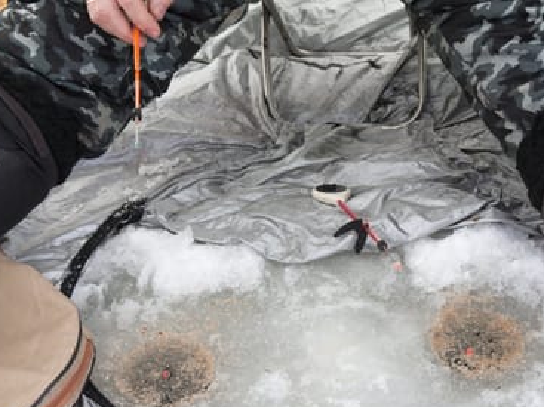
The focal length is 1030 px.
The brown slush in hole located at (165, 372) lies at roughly four feet from the camera.
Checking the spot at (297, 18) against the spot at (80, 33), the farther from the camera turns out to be the spot at (297, 18).
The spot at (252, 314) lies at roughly four feet from the camera.
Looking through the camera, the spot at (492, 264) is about five feet away.
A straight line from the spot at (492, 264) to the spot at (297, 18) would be two feet long.
